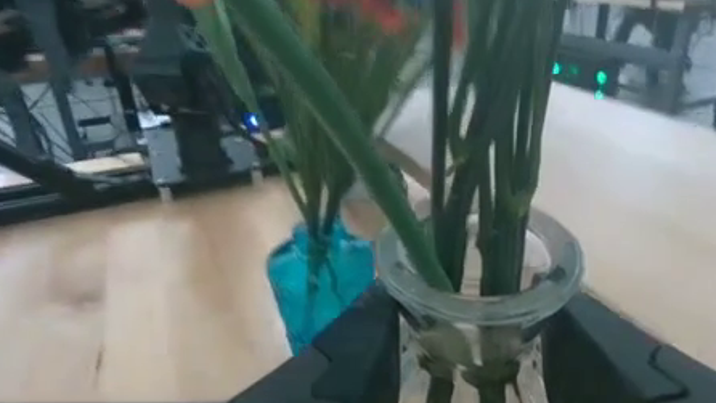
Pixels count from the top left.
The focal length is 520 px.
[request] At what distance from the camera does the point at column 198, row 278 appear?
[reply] I'd say 47.0 centimeters.
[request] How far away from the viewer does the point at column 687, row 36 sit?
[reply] Somewhere near 272.7 centimeters.
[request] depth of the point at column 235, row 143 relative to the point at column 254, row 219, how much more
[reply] My estimate is 11.1 centimeters.
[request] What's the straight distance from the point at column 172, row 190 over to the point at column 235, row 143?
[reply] About 10.0 centimeters, straight-line.
